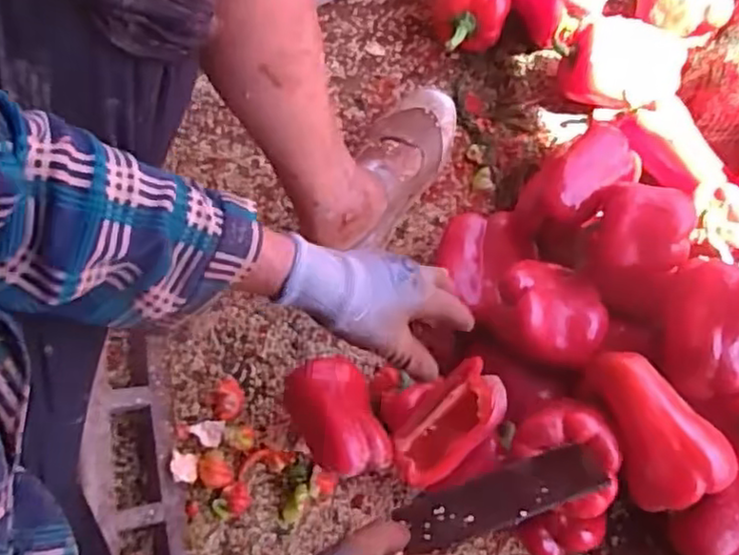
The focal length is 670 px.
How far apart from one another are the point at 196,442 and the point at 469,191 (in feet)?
1.294

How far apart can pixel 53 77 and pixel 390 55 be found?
470 millimetres

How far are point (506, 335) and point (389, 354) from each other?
18.1 cm

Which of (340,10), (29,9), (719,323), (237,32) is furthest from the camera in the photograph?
(340,10)

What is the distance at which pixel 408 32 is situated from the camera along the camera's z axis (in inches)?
31.26

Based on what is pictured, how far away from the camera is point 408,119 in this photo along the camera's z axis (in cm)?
71.8

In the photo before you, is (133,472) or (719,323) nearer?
(719,323)

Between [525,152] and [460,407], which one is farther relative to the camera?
[525,152]

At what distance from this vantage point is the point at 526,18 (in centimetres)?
73.3

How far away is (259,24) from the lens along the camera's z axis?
1.503ft

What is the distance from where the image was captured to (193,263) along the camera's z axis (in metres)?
0.404

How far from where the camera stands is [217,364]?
70.8 cm

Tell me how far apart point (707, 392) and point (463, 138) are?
366 mm

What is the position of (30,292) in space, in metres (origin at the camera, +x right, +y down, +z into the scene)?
(-0.180, 0.008, 0.366)

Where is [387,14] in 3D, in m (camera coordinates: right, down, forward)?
(0.021, -0.311, 0.798)

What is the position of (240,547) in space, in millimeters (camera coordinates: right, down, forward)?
(-127, 266, 669)

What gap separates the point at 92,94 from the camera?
405 millimetres

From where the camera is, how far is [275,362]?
0.708 metres

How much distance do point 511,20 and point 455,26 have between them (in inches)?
2.61

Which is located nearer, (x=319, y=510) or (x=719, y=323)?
(x=719, y=323)

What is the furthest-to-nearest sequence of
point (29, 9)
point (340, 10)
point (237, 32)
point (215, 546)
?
point (340, 10), point (215, 546), point (237, 32), point (29, 9)

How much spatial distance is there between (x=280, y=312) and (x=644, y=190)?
0.382m

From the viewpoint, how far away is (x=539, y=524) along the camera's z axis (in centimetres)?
56.3
